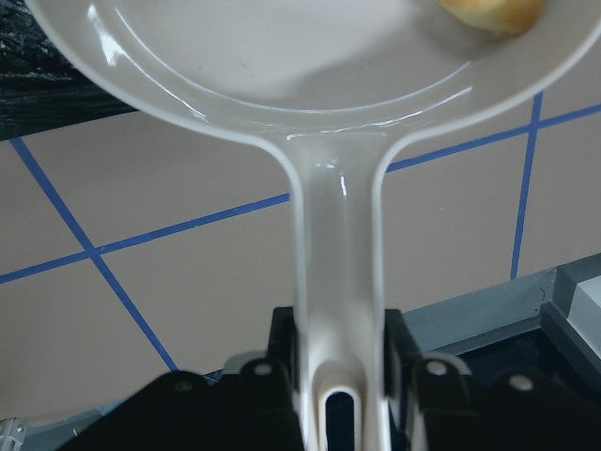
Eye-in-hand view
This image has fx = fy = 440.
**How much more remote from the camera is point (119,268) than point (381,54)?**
About 263 millimetres.

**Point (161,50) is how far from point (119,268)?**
About 327 millimetres.

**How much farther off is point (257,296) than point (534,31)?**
About 347 millimetres.

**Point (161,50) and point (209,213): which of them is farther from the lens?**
Point (209,213).

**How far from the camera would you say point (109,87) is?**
About 136 millimetres.

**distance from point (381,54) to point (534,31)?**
About 59 millimetres.

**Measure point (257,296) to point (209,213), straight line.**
About 130 millimetres.

